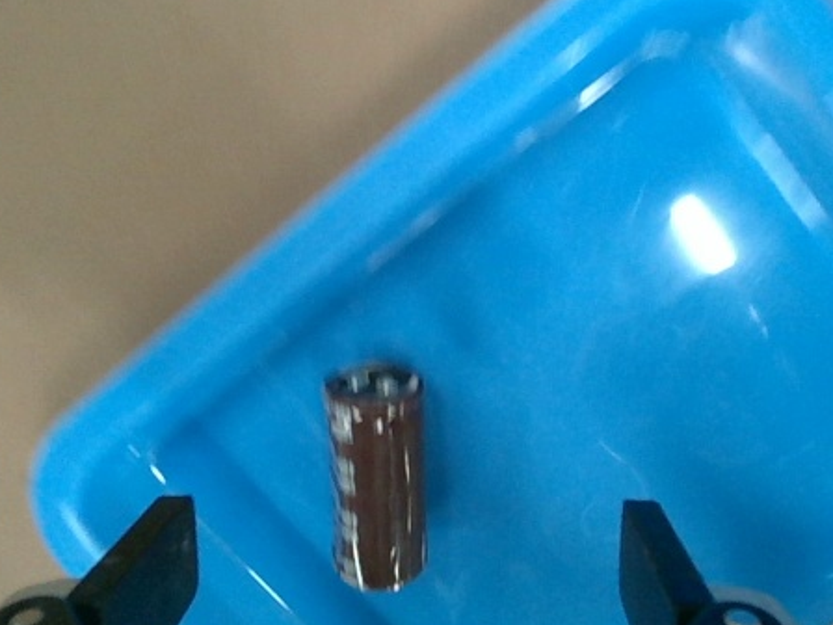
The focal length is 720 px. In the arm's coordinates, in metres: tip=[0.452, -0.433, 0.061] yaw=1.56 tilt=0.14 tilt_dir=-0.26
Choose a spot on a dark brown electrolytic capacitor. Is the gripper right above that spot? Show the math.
Dark brown electrolytic capacitor: pixel (376, 398)
Going straight down, the gripper lands at: (423, 445)
Offset right in the image ≈ -0.012 m
Offset up in the image ≈ 0.017 m
Image right, in the arm's axes = (cos(yaw), sin(yaw)) = (cos(1.56), sin(1.56)) = (0.011, 1.000)
Image up, in the arm's axes = (-sin(yaw), cos(yaw)) = (-1.000, 0.011)
Move = offset right × image right + offset up × image up = -0.012 × (0.011, 1.000) + 0.017 × (-1.000, 0.011) = (-0.017, -0.012) m
Goal = tip + move = (0.452, -0.433) + (-0.017, -0.012) = (0.435, -0.445) m
Distance to move = √((-0.017)² + (-0.012)²) = 0.021 m
Lined up (within 0.02 m)? 0.021 ≥ 0.02, so no
